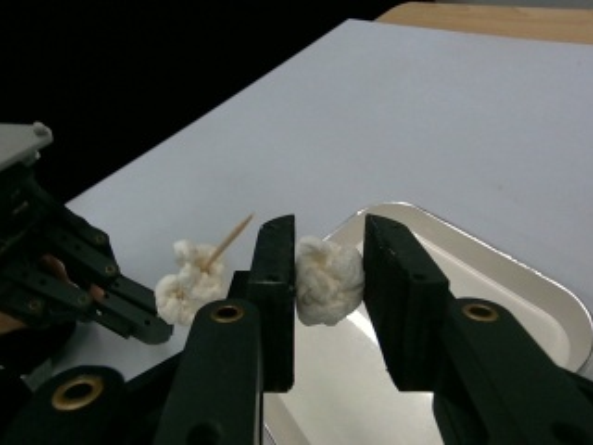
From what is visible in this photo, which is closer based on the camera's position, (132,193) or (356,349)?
(356,349)

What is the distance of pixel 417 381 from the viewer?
0.243 ft

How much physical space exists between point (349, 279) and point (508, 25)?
48.6 cm

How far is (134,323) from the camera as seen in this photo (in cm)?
21.4

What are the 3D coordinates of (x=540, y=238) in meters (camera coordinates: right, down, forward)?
(0.139, 0.009, 0.229)

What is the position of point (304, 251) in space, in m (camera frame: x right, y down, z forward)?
(0.002, 0.007, 0.094)

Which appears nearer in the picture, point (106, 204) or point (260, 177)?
point (260, 177)

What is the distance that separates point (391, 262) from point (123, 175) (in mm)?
483

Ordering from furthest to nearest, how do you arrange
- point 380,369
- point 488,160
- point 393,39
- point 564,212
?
point 393,39 → point 488,160 → point 564,212 → point 380,369

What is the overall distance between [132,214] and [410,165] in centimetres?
28.2

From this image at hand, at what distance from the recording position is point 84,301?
212mm

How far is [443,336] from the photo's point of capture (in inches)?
2.62

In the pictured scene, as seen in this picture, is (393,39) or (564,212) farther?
(393,39)

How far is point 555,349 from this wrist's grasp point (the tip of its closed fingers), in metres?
0.140

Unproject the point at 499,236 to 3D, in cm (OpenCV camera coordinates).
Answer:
(12.1, 0.8, 23.9)

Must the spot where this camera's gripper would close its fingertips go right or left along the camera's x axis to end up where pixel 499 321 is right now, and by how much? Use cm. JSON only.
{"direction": "right", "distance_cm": 2.4}

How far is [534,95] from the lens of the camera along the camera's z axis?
0.319 metres

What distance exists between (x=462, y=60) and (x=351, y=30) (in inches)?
8.71

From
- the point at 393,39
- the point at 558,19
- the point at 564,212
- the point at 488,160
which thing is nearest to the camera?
the point at 564,212

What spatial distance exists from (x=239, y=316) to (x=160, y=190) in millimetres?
397

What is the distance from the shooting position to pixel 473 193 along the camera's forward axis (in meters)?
0.271

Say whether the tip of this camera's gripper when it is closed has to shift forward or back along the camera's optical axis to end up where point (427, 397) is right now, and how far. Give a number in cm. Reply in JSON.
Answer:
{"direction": "forward", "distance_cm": 7.7}

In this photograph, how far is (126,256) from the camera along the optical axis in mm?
368

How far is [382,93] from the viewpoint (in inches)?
16.11

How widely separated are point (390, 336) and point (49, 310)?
197mm

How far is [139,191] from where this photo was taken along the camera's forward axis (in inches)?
17.68

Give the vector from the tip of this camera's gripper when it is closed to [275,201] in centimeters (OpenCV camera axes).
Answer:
(-2.7, -2.5, 23.3)
